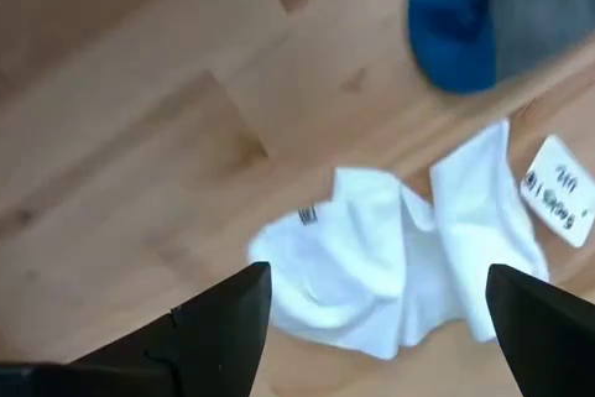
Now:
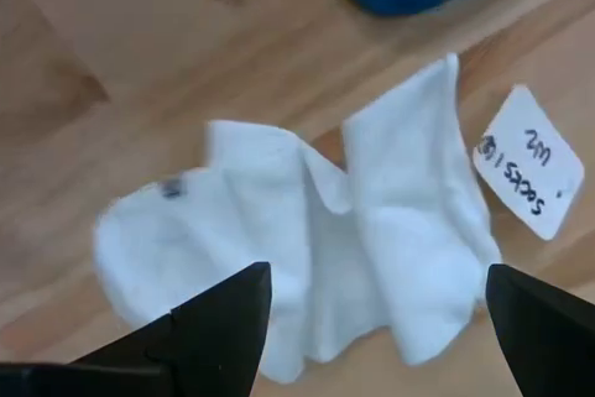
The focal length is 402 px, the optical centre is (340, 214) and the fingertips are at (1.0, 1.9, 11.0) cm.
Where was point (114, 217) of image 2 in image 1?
[264, 238]
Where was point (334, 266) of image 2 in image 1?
[419, 270]
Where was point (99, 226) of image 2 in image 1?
[253, 246]
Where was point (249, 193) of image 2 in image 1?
[362, 218]
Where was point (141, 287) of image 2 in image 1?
[287, 289]
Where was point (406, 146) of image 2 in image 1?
[473, 182]
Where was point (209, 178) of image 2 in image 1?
[333, 208]
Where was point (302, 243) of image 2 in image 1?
[400, 252]
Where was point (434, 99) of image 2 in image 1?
[493, 149]
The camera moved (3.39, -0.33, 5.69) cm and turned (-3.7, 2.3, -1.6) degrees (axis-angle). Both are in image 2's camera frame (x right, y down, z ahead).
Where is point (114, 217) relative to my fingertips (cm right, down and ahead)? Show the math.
Same point in image 1: (264, 238)
Lens distortion: small
Without the rotation = (264, 238) rotated by (3.7, -2.3, 1.6) degrees = (247, 210)
Shift in x = 247 - 114 = 133 px
Pixels from centre = 247 - 340 = -93 px
Depth = (focal length · move right - pixels from centre · move ahead) / shift = (402 · 3.39 - (-93) · 5.69) / 133 = (1362.78 - (-529.17)) / 133 = 1891.95 / 133 = 14.2 cm
Right of the camera = (x - centre x) · depth / focal length = (114 - 340) · 14.2 / 402 = -8.0 cm
Down from the camera = (y - centre y) · depth / focal length = (217 - 214) · 14.2 / 402 = 0.1 cm
From the fingertips = (right, down, depth) - fingertips = (-8.0, 0.1, 14.2) - (1.0, 1.9, 11.0) = (-9.0, -1.8, 3.2) cm
Would the fingertips close on that exact spot? no
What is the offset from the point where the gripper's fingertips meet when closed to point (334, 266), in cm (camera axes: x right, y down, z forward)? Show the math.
Same point in image 1: (419, 270)
Lens distortion: small
Without the rotation = (419, 270) rotated by (3.7, -2.3, 1.6) degrees = (401, 245)
Shift in x = 401 - 334 = 67 px
Pixels from centre = 401 - 340 = 61 px
Depth = (focal length · move right - pixels from centre · move ahead) / shift = (402 · 3.39 - 61 · 5.69) / 67 = (1362.78 - 347.09) / 67 = 1015.69 / 67 = 15.2 cm
Right of the camera = (x - centre x) · depth / focal length = (334 - 340) · 15.2 / 402 = -0.2 cm
Down from the camera = (y - centre y) · depth / focal length = (266 - 214) · 15.2 / 402 = 2.0 cm
From the fingertips = (right, down, depth) - fingertips = (-0.2, 2.0, 15.2) - (1.0, 1.9, 11.0) = (-1.2, 0.1, 4.2) cm
Would the fingertips close on that exact spot? no
